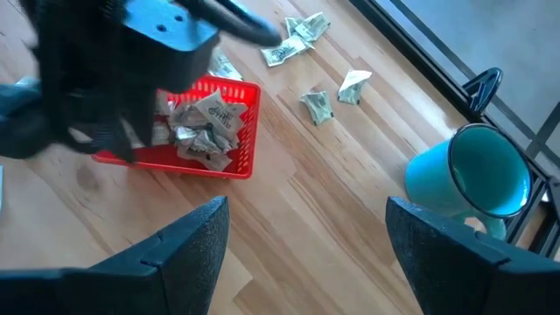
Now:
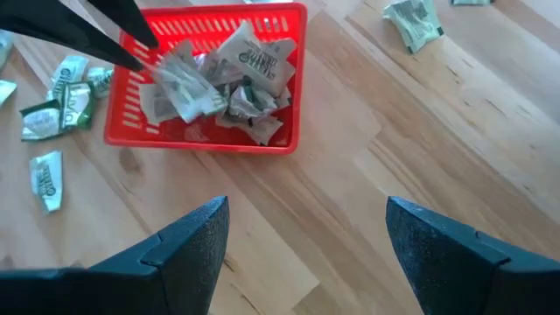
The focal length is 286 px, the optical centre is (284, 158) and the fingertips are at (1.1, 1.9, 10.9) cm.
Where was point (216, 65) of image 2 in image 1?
[183, 111]
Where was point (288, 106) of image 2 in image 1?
[236, 148]
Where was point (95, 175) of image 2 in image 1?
[45, 190]
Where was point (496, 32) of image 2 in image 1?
[360, 121]
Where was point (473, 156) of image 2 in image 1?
[348, 190]
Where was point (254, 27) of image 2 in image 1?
[221, 92]
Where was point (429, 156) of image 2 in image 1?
[324, 189]
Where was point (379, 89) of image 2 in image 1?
[296, 144]
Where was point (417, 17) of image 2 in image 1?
[319, 104]
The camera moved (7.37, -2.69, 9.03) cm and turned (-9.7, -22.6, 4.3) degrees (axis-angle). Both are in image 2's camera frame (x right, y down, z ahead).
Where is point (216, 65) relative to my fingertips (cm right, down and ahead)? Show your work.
Match in image 1: (183, 111)
Lens distortion: small
With the camera's turn undone = (183, 111) rotated by (9.7, 22.6, -4.3) degrees = (293, 67)
Parallax in x = 293 − 216 = 77 px
Pixels from centre = 293 − 284 = 9 px
Depth = (focal length × move right − pixels from centre × move ahead) ÷ parallax = (286 × 7.37 − 9 × 9.03) ÷ 77 = (2107.82 − 81.27) ÷ 77 = 2026.55 ÷ 77 = 26.3 cm
Right of the camera = (x − centre x) × depth ÷ focal length = (216 − 284) × 26.3 ÷ 286 = -6.3 cm
Down from the camera = (y − centre y) × depth ÷ focal length = (65 − 158) × 26.3 ÷ 286 = -8.6 cm
From the fingertips = (right, down, depth) − fingertips = (-6.3, -8.6, 26.3) − (1.1, 1.9, 10.9) = (-7.4, -10.5, 15.4) cm
Between the fingers? no
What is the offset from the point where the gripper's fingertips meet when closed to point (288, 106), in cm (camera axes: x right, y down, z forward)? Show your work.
Match in image 1: (236, 148)
Lens distortion: small
With the camera's turn undone = (236, 148) rotated by (9.7, 22.6, -4.3) degrees = (348, 97)
Parallax in x = 348 − 288 = 60 px
Pixels from centre = 348 − 284 = 64 px
Depth = (focal length × move right − pixels from centre × move ahead) ÷ parallax = (286 × 7.37 − 64 × 9.03) ÷ 60 = (2107.82 − 577.92) ÷ 60 = 1529.9 ÷ 60 = 25.5 cm
Right of the camera = (x − centre x) × depth ÷ focal length = (288 − 284) × 25.5 ÷ 286 = 0.4 cm
Down from the camera = (y − centre y) × depth ÷ focal length = (106 − 158) × 25.5 ÷ 286 = -4.6 cm
From the fingertips = (right, down, depth) − fingertips = (0.4, -4.6, 25.5) − (1.1, 1.9, 10.9) = (-0.7, -6.5, 14.6) cm
Between the fingers? no
